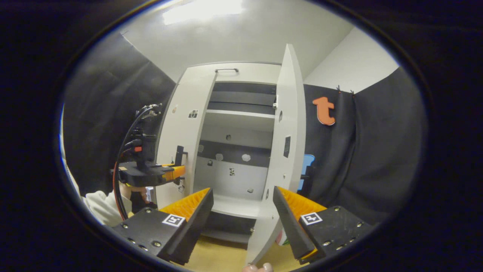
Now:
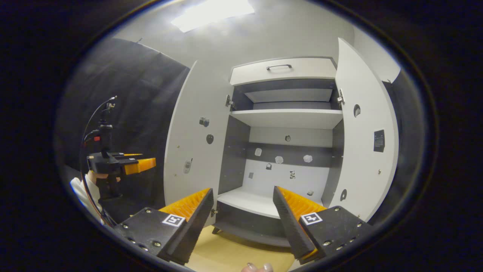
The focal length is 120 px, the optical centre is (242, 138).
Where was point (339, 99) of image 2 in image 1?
[274, 105]
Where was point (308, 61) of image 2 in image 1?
[257, 67]
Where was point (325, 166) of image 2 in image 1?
[262, 166]
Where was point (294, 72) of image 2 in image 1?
[239, 76]
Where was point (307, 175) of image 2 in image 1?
[246, 173]
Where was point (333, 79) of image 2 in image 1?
[274, 85]
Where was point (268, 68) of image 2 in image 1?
[217, 70]
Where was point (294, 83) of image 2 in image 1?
[237, 87]
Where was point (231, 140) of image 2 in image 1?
hidden
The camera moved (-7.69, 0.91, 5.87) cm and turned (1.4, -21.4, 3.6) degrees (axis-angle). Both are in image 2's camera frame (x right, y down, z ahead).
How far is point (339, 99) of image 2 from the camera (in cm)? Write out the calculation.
Same point in image 1: (274, 105)
Lens distortion: too large to triangulate
Estimated depth ≈ 30.2 cm
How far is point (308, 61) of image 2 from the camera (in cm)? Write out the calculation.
Same point in image 1: (257, 67)
Lens distortion: too large to triangulate
Estimated depth ≈ 38.6 cm
